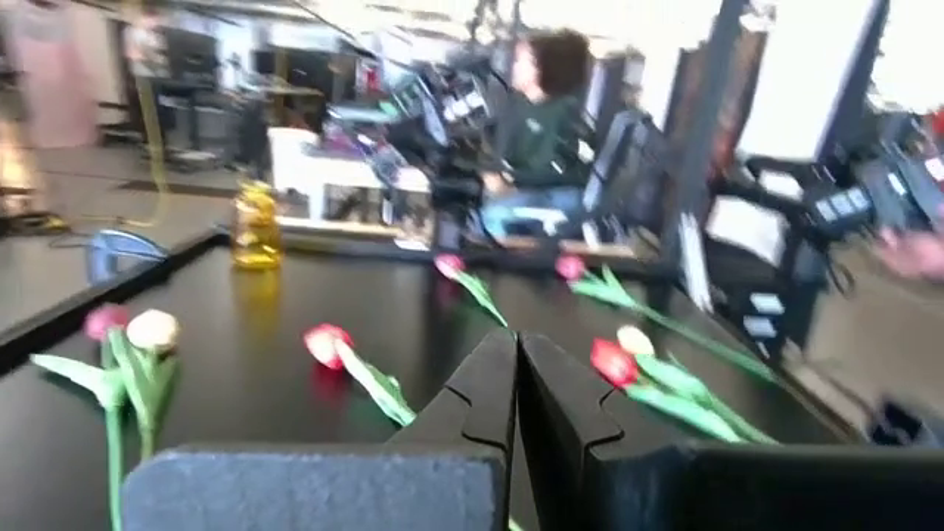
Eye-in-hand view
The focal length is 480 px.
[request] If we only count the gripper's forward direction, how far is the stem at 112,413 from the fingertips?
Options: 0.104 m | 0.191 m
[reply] 0.191 m
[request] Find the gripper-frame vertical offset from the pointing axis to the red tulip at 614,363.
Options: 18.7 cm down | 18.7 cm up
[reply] 18.7 cm down
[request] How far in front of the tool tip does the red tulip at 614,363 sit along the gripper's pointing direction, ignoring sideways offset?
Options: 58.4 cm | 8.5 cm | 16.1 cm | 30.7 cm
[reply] 30.7 cm
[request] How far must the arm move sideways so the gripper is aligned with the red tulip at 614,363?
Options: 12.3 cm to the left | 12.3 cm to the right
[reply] 12.3 cm to the right
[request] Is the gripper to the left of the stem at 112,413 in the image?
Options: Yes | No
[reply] No
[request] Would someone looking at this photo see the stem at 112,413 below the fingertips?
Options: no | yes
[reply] yes
